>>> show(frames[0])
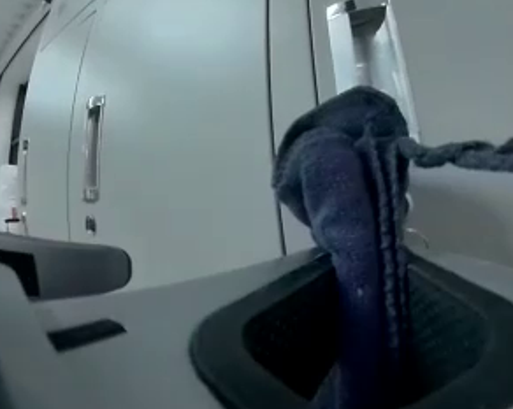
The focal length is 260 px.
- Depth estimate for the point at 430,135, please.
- approx. 11.1 centimetres
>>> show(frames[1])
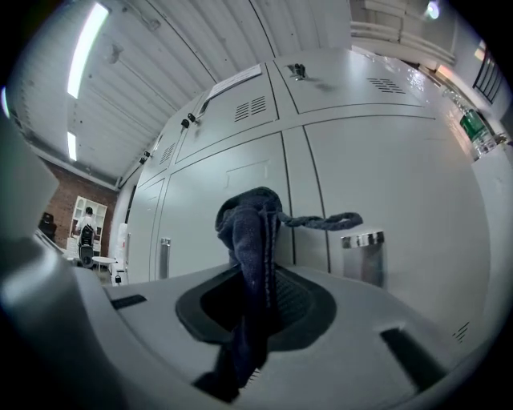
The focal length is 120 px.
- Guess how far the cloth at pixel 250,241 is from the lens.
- approx. 8.9 centimetres
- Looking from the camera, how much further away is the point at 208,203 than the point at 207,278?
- approx. 10.1 centimetres
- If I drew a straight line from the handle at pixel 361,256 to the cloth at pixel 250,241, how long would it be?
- approx. 9.9 centimetres
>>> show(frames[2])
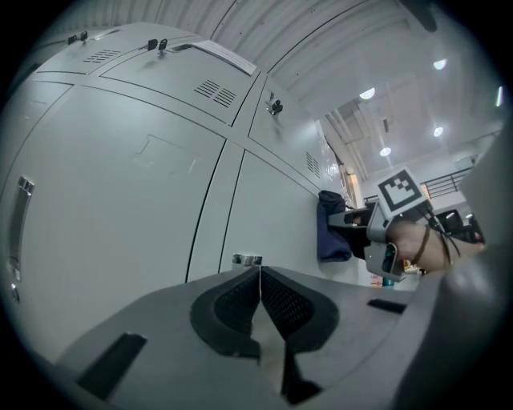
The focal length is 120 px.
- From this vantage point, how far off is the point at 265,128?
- approx. 22.2 centimetres
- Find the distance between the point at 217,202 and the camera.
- approx. 13.3 centimetres
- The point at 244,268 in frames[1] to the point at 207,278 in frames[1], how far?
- approx. 2.9 centimetres
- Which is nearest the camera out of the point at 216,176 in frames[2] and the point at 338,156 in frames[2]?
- the point at 216,176 in frames[2]
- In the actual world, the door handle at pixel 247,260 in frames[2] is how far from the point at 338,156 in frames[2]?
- approx. 505.2 centimetres
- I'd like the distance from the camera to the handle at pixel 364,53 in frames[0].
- approx. 12.6 centimetres
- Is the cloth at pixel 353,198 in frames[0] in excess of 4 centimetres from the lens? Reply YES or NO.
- YES
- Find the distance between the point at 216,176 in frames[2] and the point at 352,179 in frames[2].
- approx. 508.9 centimetres
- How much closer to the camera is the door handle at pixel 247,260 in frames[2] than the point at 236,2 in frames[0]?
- 3.9 centimetres
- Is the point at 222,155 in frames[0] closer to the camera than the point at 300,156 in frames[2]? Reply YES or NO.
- YES
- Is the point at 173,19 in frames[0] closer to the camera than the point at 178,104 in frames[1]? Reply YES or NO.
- YES
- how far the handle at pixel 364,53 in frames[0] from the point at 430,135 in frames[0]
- approx. 6.3 centimetres
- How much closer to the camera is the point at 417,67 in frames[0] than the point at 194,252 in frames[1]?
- 4.5 centimetres
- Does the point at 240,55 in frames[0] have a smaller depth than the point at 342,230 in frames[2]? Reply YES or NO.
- YES
